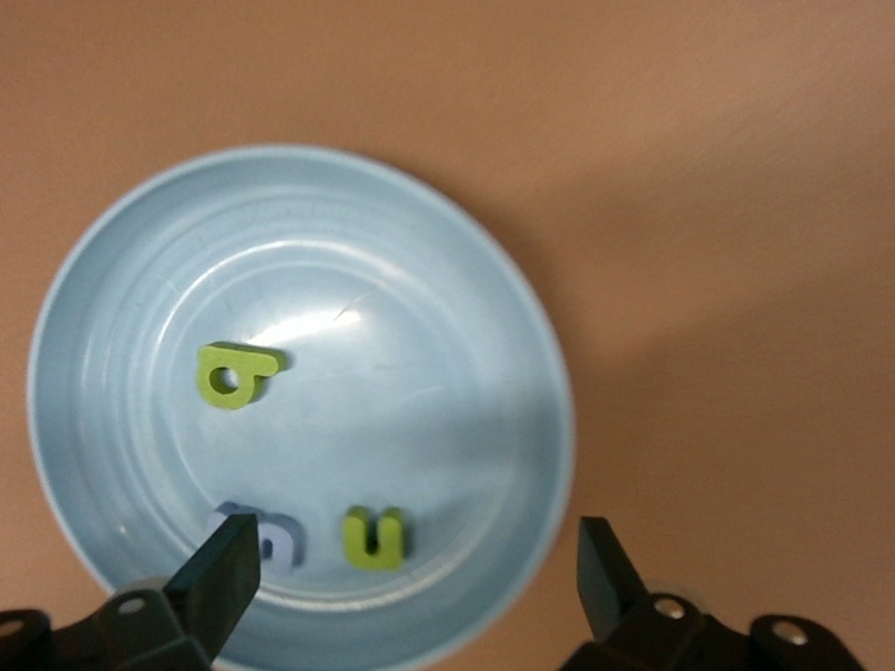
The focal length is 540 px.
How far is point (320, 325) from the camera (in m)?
0.208
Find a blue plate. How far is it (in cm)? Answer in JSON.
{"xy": [463, 278], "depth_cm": 19.1}
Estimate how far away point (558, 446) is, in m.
0.183
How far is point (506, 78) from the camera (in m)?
0.192
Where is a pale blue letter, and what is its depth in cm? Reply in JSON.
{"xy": [273, 531], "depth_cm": 21.6}
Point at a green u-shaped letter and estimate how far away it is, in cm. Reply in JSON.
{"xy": [374, 537], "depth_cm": 21.7}
